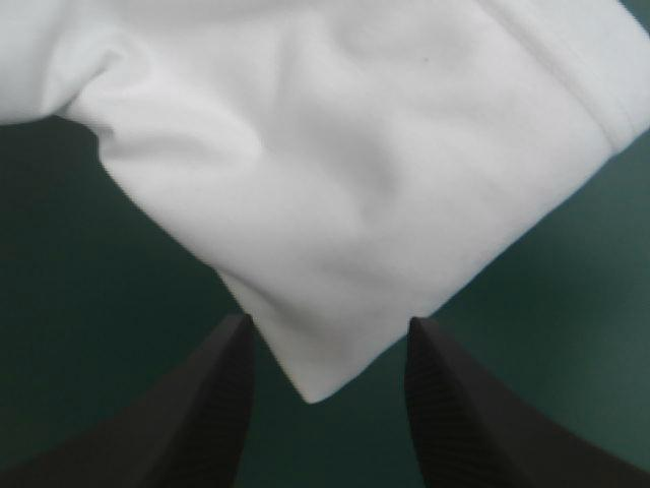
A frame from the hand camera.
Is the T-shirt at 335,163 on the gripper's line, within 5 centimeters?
yes
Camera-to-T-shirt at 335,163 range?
15.3 centimeters
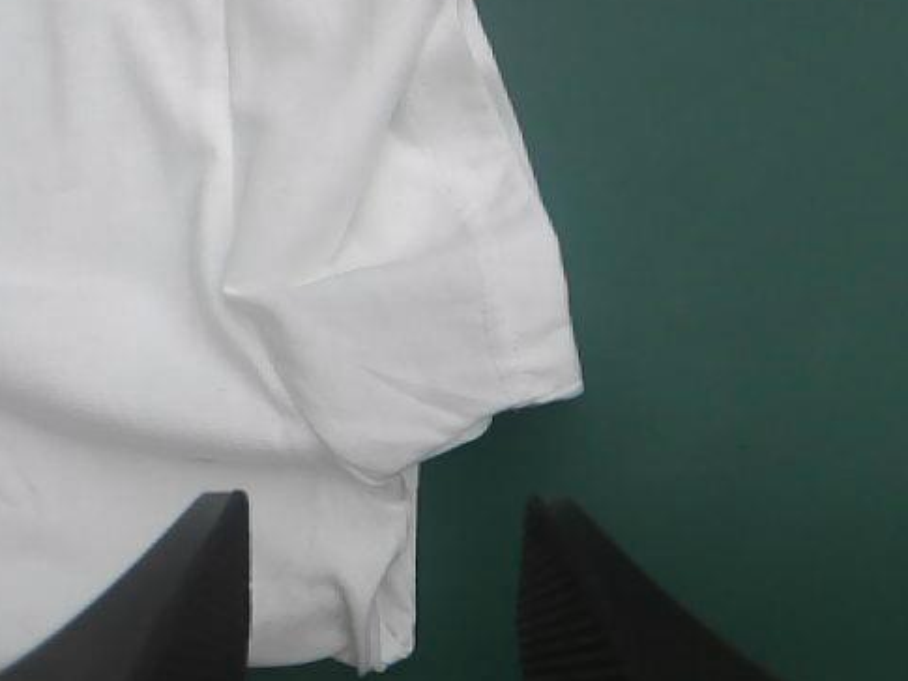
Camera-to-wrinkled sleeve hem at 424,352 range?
24.6 centimeters
